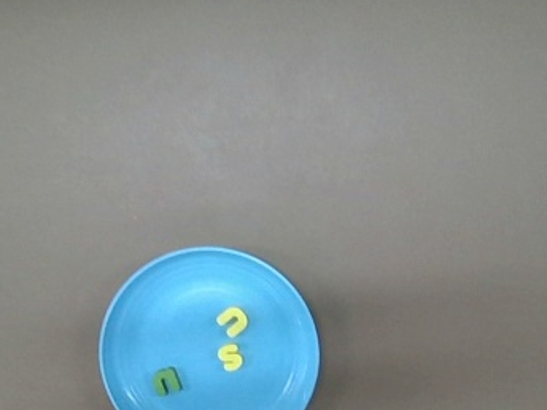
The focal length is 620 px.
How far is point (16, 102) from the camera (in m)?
0.551
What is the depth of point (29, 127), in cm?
55.3
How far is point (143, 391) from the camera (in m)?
0.575
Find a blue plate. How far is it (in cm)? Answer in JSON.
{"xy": [204, 402], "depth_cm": 57.7}
